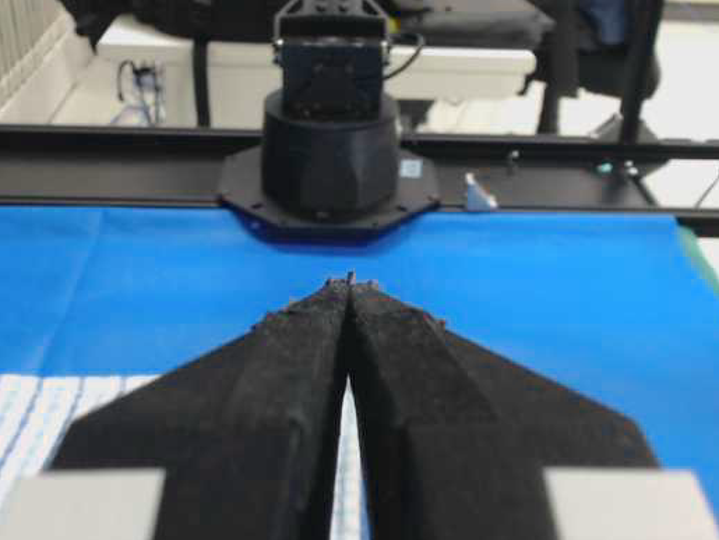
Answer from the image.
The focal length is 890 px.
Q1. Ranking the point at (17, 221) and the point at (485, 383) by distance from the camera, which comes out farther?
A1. the point at (17, 221)

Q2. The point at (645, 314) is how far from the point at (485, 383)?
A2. 642 mm

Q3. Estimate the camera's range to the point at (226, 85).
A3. 1542 mm

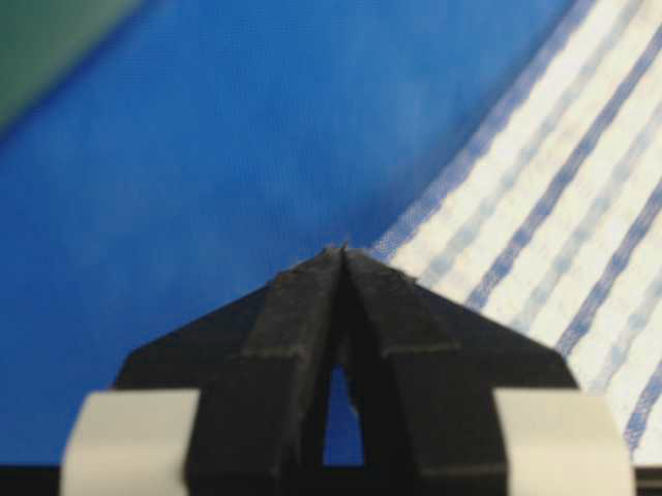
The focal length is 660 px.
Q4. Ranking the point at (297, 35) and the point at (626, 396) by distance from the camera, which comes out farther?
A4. the point at (297, 35)

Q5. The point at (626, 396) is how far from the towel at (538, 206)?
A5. 60 mm

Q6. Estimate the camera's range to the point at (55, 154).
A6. 207 mm

